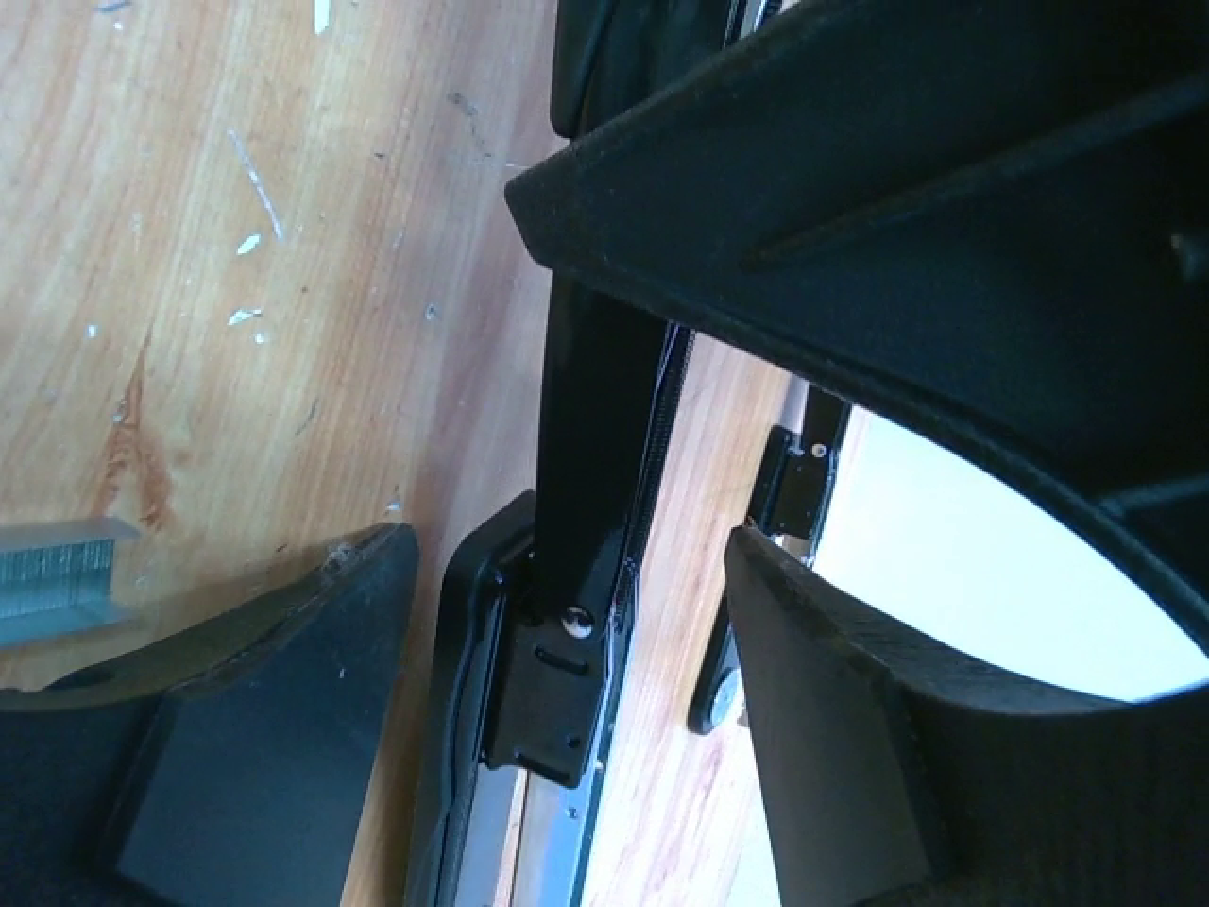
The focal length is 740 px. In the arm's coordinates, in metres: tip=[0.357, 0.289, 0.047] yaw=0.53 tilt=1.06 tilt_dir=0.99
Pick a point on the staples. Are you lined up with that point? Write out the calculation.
Staples: at (67, 573)
Where the gripper would land if it went straight down: (451, 502)
Gap right in the picture ≈ -0.072 m
Gap up in the picture ≈ 0.025 m, after correcting for the viewing angle (in raw pixels, the point is below the landing spot)
Picture right, in the arm's axes = (cos(yaw), sin(yaw)) = (cos(0.53), sin(0.53)) = (0.863, 0.506)
Picture up, in the arm's axes = (-sin(yaw), cos(yaw)) = (-0.506, 0.863)
Move = gap right × picture right + gap up × picture up = -0.072 × (0.863, 0.506) + 0.025 × (-0.506, 0.863) = (-0.075, -0.015) m
Target = tip + move = (0.357, 0.289) + (-0.075, -0.015) = (0.282, 0.274) m
Length of the move = √((-0.075)² + (-0.015)²) = 0.076 m
Lined up (within 0.02 m)? 0.076 ≥ 0.02, so no
